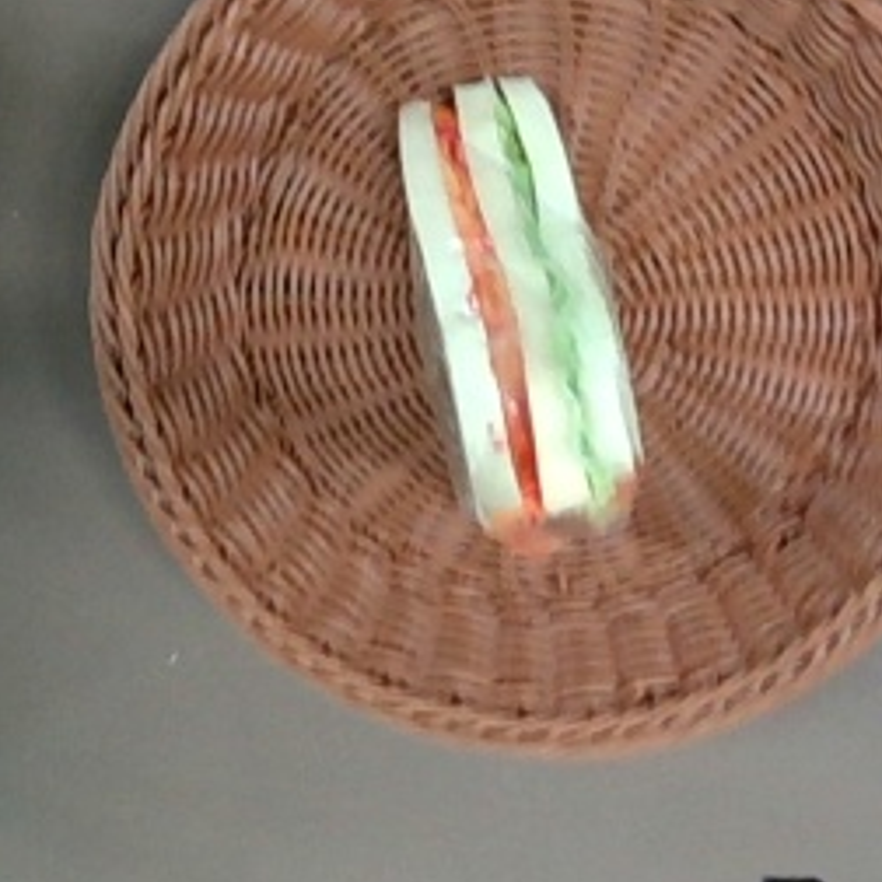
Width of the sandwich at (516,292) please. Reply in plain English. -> The span of the sandwich at (516,292) from edge to edge is 5.3 cm.
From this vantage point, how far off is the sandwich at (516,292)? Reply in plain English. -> The sandwich at (516,292) is at a depth of 39.0 cm.
